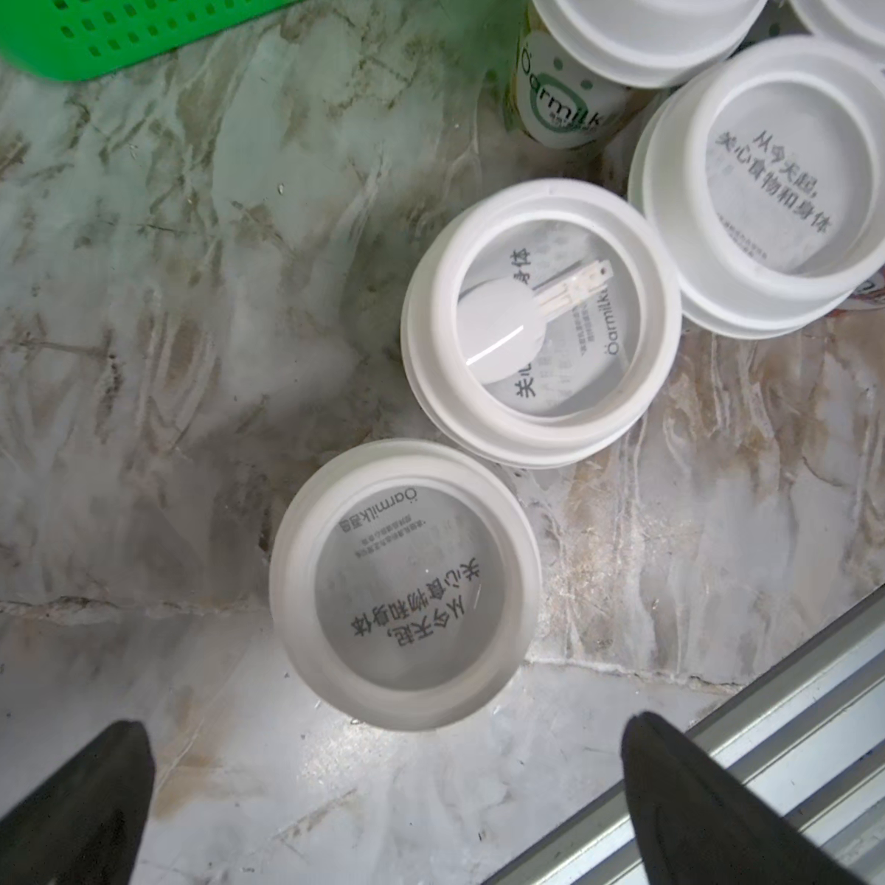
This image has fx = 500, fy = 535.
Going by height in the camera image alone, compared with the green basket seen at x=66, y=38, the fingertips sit lower.
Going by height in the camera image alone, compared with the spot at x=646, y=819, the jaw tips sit higher.
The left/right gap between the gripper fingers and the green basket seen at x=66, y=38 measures 11 cm to the left.
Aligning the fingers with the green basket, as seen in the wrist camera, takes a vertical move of 13 cm up.
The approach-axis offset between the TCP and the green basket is 14 cm.
